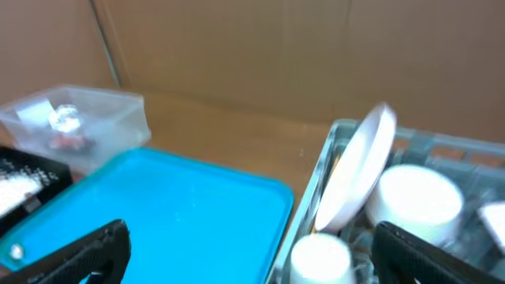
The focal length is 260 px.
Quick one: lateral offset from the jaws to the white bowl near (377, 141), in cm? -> 13.1cm right
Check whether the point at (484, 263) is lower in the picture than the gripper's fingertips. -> yes
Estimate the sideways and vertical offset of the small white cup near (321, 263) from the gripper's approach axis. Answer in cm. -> 6.8cm right; 13.7cm down
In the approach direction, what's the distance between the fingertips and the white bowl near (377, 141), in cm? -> 17.0cm
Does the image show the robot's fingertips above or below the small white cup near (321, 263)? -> above
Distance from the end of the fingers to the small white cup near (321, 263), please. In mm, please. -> 184mm
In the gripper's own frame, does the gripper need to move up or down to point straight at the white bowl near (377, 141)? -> down
